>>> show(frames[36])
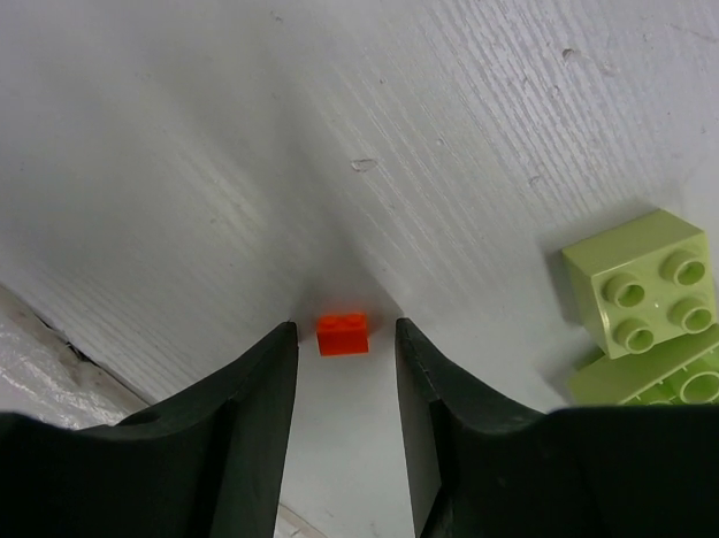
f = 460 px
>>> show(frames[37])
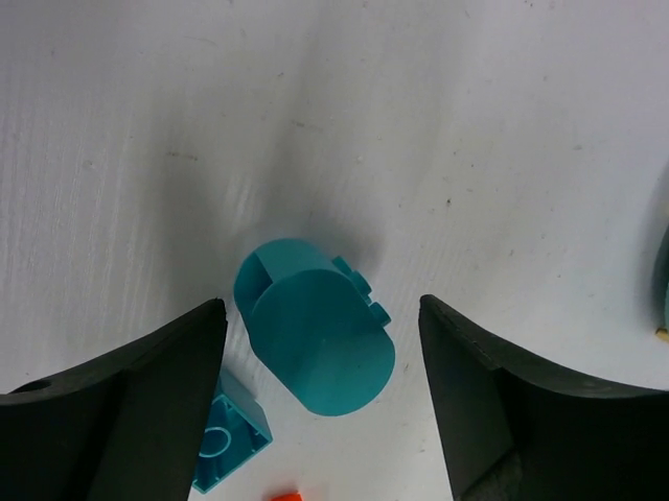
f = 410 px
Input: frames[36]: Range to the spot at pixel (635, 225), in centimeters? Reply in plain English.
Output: Roughly 13.2 centimetres.
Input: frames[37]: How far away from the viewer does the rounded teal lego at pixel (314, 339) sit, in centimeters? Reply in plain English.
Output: 13.3 centimetres.
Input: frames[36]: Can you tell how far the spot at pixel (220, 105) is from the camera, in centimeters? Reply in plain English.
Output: Looks like 11.9 centimetres.
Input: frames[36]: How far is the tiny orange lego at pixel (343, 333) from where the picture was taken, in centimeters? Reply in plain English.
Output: Roughly 14.5 centimetres from the viewpoint.
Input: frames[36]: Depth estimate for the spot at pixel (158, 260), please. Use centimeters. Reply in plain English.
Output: That's 13.9 centimetres.
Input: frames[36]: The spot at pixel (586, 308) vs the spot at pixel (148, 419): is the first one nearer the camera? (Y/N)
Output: N
